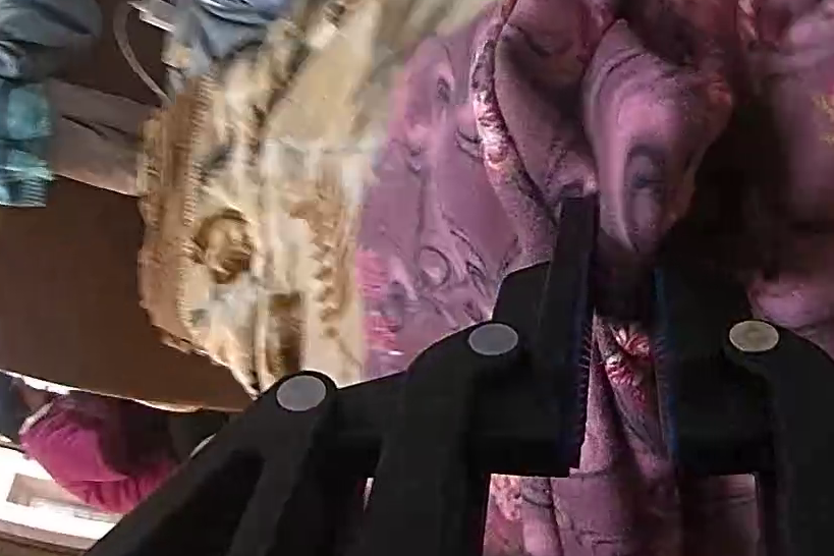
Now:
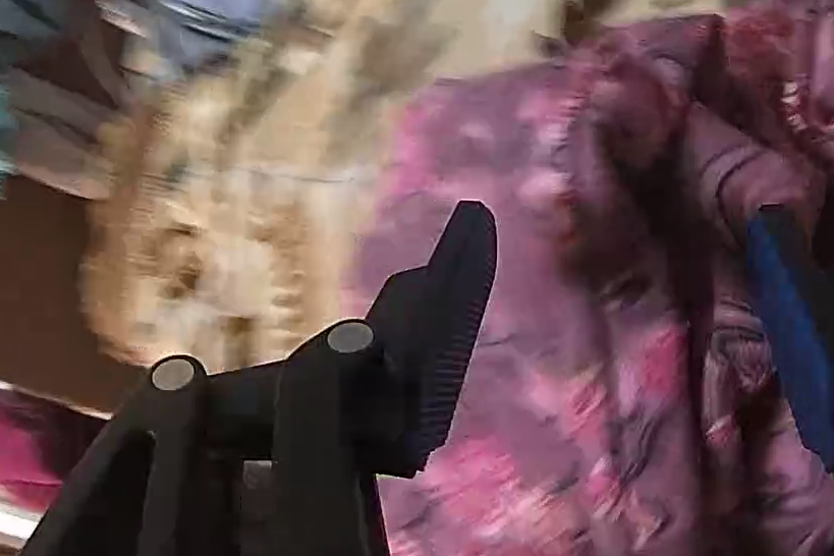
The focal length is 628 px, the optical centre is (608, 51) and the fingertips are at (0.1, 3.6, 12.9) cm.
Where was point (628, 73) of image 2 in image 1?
out of view
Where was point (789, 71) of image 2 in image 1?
out of view
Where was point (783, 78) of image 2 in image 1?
out of view
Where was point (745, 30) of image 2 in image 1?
out of view
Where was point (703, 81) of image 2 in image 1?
[630, 0]
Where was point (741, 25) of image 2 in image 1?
out of view
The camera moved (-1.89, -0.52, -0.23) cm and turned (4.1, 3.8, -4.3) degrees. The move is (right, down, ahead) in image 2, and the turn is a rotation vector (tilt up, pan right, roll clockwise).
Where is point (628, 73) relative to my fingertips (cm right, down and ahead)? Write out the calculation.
In image 1: out of view, so can't triangulate
Estimated depth ≈ 13.8 cm
Right of the camera = (x − centre x) × depth / focal length = (628 − 608) × 13.8 / 628 = 0.4 cm
Down from the camera = (y − centre y) × depth / focal length = (73 − 51) × 13.8 / 628 = 0.5 cm
From the fingertips = (right, down, depth) − fingertips = (0.4, 0.5, 13.8) − (0.1, 3.6, 12.9) = (0.3, -3.1, 0.9) cm
Would the fingertips close on that exact spot? no
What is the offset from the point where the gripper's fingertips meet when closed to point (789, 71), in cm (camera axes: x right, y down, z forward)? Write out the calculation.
In image 1: out of view, so can't triangulate
Estimated depth ≈ 14.4 cm
Right of the camera ≈ 4.3 cm
Down from the camera ≈ 0.5 cm
From the fingertips = (right, down, depth) − fingertips = (4.3, 0.5, 14.4) − (0.1, 3.6, 12.9) = (4.2, -3.1, 1.5) cm
Would the fingertips close on that exact spot? no
